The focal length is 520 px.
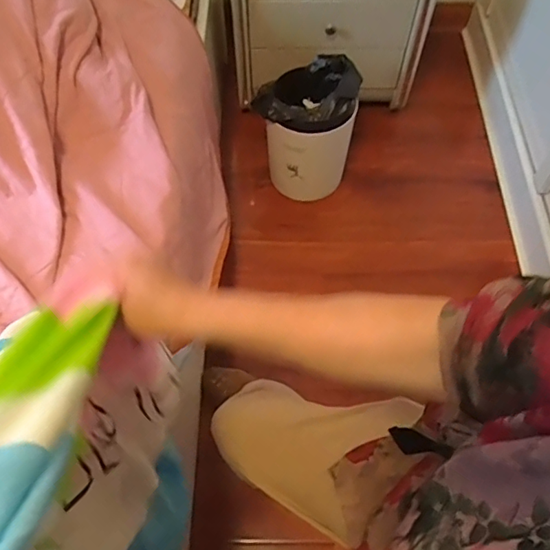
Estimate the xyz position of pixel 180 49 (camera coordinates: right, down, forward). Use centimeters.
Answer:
(-19.4, -46.2, 106.4)

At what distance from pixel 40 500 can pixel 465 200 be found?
58.80 inches

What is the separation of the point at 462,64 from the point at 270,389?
5.527 ft

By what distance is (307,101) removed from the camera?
1344 mm

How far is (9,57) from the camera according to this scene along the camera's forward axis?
0.834 meters

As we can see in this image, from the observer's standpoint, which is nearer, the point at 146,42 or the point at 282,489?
the point at 282,489

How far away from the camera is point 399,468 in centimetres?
51.9

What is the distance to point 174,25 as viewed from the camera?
1070 mm

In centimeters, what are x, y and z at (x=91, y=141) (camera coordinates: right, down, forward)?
(-31.9, -23.1, 89.9)

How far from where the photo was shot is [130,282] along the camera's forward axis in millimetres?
415

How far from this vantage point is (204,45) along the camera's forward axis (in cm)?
117.6

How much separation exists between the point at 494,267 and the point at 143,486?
102.0 cm

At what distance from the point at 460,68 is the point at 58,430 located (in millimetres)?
1935

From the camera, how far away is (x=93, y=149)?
0.897m

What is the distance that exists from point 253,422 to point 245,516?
0.556 meters

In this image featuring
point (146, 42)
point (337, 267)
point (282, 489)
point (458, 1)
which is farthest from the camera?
point (458, 1)

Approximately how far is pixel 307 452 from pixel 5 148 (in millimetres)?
658

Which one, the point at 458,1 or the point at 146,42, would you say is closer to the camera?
the point at 146,42

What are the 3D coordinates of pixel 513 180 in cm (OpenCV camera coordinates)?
(66.2, -26.2, 143.5)

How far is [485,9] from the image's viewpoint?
6.010 feet

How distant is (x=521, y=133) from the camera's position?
144.7 centimetres

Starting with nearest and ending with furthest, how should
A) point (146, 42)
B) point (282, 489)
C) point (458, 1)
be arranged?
1. point (282, 489)
2. point (146, 42)
3. point (458, 1)

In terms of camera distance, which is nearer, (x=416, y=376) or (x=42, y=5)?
(x=416, y=376)
